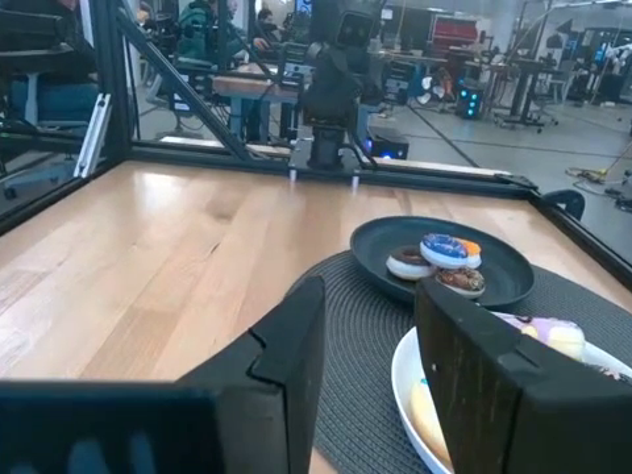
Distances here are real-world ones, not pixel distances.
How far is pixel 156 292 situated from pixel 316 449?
0.703ft

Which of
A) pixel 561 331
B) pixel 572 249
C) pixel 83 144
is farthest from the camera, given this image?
pixel 83 144

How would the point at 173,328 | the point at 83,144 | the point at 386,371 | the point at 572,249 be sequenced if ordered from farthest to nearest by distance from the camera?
1. the point at 83,144
2. the point at 572,249
3. the point at 173,328
4. the point at 386,371

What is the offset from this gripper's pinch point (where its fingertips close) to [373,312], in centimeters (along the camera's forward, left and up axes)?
(28.1, -3.9, -5.0)

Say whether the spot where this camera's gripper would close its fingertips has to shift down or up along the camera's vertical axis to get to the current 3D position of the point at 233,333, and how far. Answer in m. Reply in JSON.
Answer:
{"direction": "down", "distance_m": 0.060}

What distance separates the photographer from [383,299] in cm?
41.1

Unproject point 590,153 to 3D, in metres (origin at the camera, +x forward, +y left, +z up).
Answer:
(3.484, -2.283, 0.695)

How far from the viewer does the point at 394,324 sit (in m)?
0.376

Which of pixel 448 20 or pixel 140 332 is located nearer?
pixel 140 332

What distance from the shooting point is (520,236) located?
58.5 cm

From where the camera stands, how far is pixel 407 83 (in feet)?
1.961

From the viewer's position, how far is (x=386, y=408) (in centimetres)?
28.9

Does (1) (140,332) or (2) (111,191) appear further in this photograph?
(2) (111,191)

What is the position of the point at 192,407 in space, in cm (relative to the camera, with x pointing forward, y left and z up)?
(3.5, 1.0, -1.4)

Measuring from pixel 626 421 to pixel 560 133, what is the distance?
463.8 centimetres

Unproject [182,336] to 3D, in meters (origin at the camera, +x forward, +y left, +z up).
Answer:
(0.341, 0.105, -0.079)

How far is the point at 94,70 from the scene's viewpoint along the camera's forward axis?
2.550 feet

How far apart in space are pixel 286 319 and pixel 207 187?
602 mm

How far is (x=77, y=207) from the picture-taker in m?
0.545

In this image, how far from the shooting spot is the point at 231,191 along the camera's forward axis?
646mm

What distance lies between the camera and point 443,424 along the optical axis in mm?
87

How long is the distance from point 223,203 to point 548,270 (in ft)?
1.389

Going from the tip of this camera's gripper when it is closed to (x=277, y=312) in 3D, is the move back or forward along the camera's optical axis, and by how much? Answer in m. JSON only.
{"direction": "back", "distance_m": 0.025}

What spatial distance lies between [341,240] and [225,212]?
0.161 meters

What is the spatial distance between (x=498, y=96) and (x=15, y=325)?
4.217 metres

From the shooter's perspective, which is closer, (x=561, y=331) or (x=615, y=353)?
(x=561, y=331)

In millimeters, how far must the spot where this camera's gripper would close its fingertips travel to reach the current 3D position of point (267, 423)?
60
